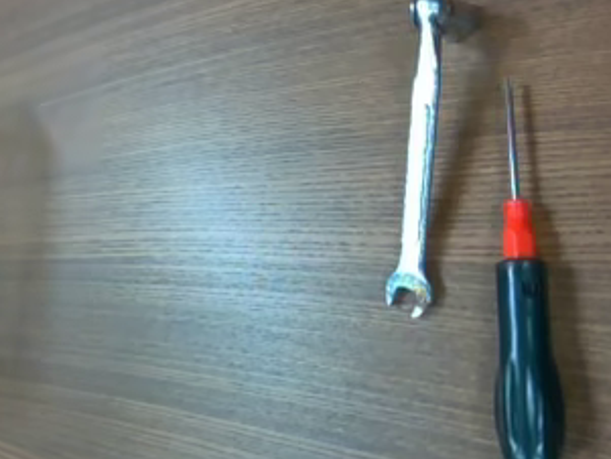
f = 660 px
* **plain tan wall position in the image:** not in the image
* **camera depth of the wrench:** 0.272 m
